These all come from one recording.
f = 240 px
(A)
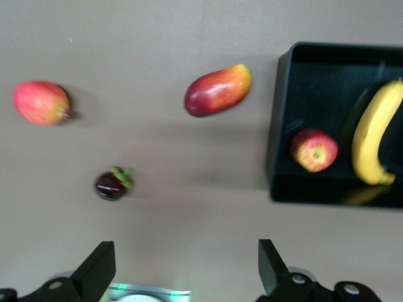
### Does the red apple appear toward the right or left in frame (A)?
right

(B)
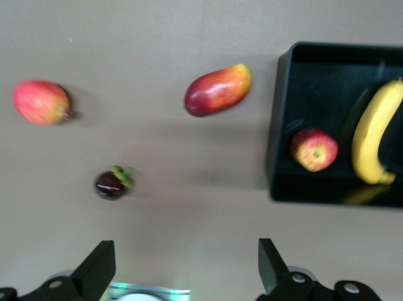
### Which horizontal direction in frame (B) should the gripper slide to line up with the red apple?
right

